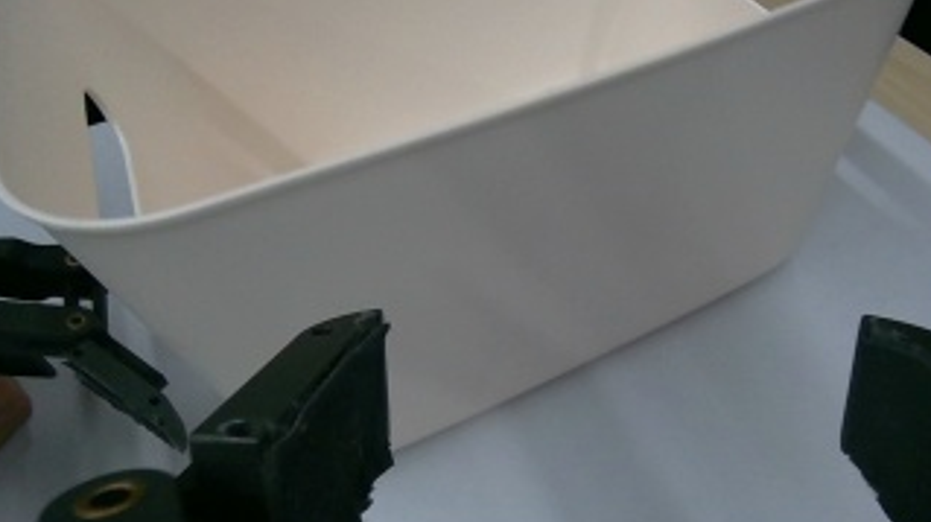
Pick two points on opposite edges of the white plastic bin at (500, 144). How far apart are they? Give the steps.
Actual span ≈ 25.2 cm
Edges: (1, 198), (818, 198)
Apparent span = 818 - 1 = 817 px
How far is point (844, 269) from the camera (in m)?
0.295
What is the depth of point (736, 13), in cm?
28.2
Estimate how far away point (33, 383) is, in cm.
27.4
